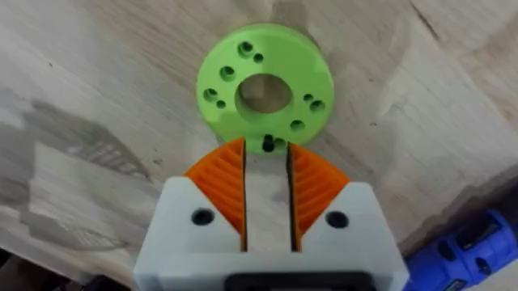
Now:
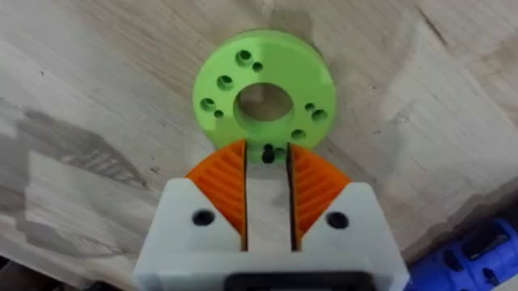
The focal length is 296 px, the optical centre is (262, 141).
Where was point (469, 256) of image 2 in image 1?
[463, 246]
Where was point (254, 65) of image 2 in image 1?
[255, 56]
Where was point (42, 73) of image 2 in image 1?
[50, 65]
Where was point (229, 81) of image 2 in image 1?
[231, 72]
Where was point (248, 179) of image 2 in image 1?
[247, 173]
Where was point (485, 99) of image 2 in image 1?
[476, 91]
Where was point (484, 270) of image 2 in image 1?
[477, 259]
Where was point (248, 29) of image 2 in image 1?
[250, 23]
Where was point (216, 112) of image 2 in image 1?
[218, 103]
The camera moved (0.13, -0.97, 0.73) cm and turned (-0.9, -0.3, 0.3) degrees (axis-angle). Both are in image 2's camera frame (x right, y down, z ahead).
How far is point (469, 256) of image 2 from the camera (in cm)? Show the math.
Same point in image 1: (463, 246)
Lens distortion: small
With the camera's turn undone = (463, 246) rotated by (0.9, 0.3, -0.3) degrees = (465, 240)
Disparity in y = 240 - 256 = -16 px
Pixels from centre = 240 - 141 = 99 px
Depth = (focal length × move down - pixels from centre × move ahead) / disparity = (296 × (-0.97) - 99 × 0.73) / (-16) = (-287.12 - 72.27) / (-16) = -359.39 / (-16) = 22.5 cm
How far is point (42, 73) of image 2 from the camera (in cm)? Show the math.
Same point in image 1: (50, 65)
Lens distortion: small
With the camera's turn undone = (50, 65) rotated by (0.9, 0.3, -0.3) degrees = (51, 61)
Disparity in y = 61 - 73 = -12 px
Pixels from centre = 61 - 141 = -80 px
Depth = (focal length × move down - pixels from centre × move ahead) / disparity = (296 × (-0.97) - (-80) × 0.73) / (-12) = (-287.12 - (-58.4)) / (-12) = -228.72 / (-12) = 19.1 cm
